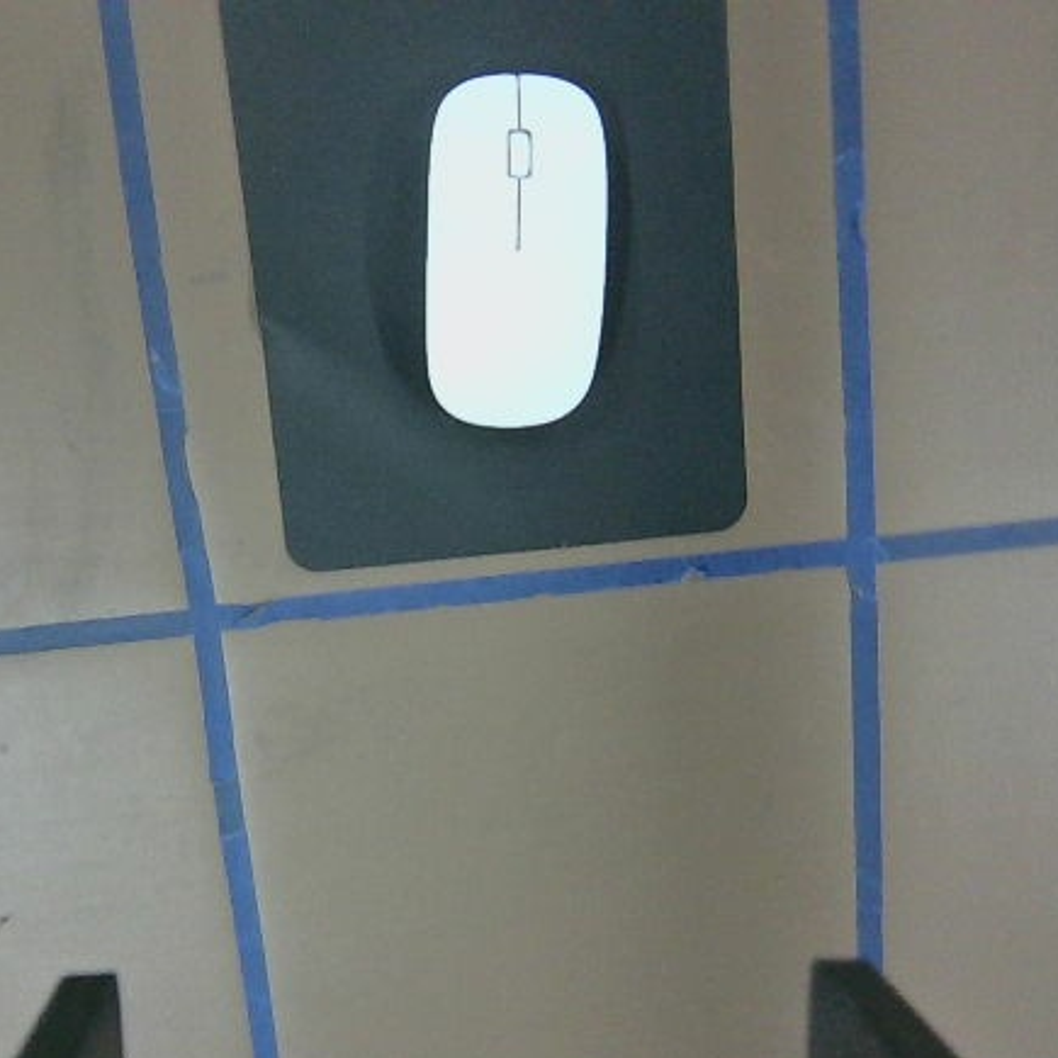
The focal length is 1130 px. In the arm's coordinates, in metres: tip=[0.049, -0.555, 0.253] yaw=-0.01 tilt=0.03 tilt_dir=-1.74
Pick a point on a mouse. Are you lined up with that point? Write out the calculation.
Mouse: at (516, 242)
Spot straight below the gripper: (416, 655)
Gap right in the image ≈ 0.034 m
Gap up in the image ≈ 0.138 m
Image right, in the arm's axes = (cos(yaw), sin(yaw)) = (cos(-0.01), sin(-0.01)) = (1.000, -0.010)
Image up, in the arm's axes = (-sin(yaw), cos(yaw)) = (0.010, 1.000)
Move = gap right * image right + gap up * image up = 0.034 * (1.000, -0.010) + 0.138 * (0.010, 1.000) = (0.035, 0.138) m
Target = tip + move = (0.049, -0.555) + (0.035, 0.138) = (0.084, -0.417) m
Length of the move = sqrt(0.035^2 + 0.138^2) = 0.142 m
Lined up (within 0.02 m)? 0.142 >= 0.02, so no
